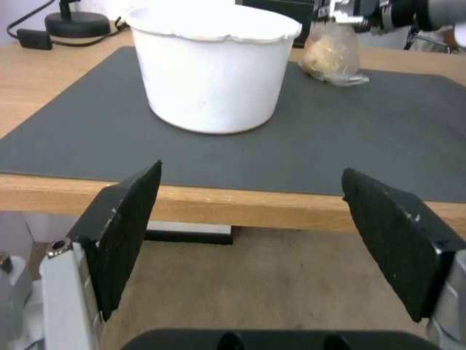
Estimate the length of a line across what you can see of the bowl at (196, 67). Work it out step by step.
Real span ≈ 17.5 cm
Opposite edges: (140, 67), (286, 67)
Span in the image = 286 - 140 = 146 px
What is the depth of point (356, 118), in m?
0.356
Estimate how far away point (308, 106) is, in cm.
37.1
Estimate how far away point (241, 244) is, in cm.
120.1
